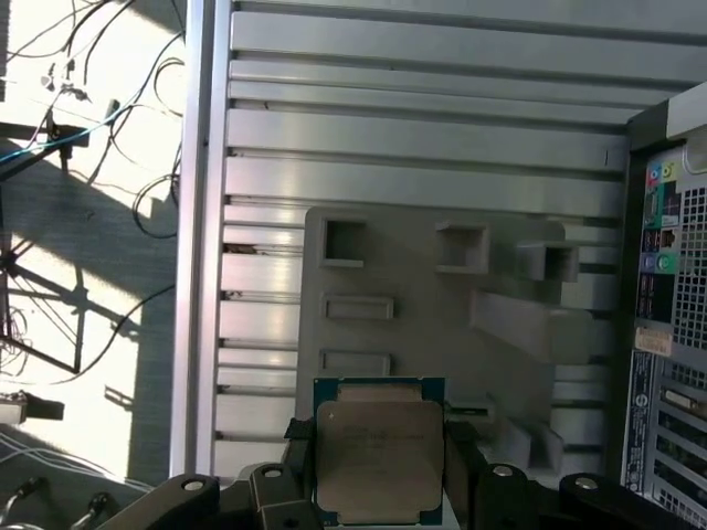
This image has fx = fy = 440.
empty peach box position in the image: not in frame
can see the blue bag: nope
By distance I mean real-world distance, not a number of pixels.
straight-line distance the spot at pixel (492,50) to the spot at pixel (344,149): 149 millimetres
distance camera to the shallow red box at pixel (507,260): shallow red box not found
